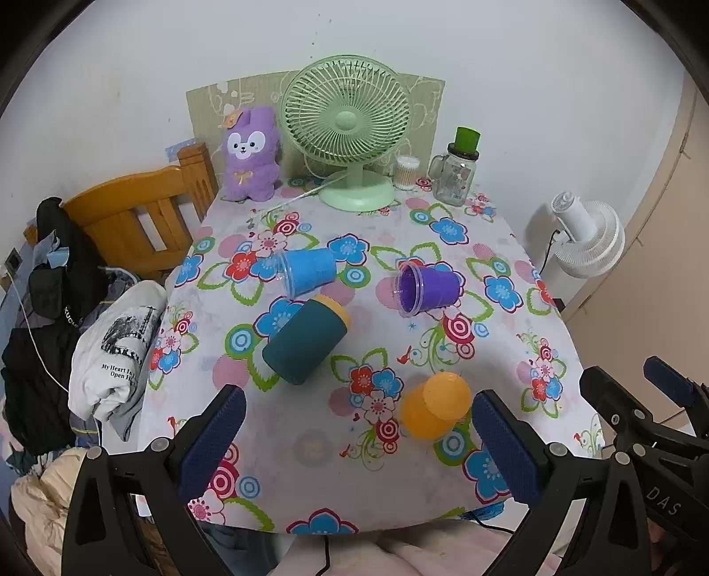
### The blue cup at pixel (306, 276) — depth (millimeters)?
389 mm

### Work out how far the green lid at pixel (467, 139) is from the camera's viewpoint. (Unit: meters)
0.477 m

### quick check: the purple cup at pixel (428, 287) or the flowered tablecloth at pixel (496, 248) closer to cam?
the purple cup

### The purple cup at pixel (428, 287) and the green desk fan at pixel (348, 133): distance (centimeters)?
28.5 cm

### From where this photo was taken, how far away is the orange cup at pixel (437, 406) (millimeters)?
254 mm

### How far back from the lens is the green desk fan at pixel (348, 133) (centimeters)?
38.5 cm

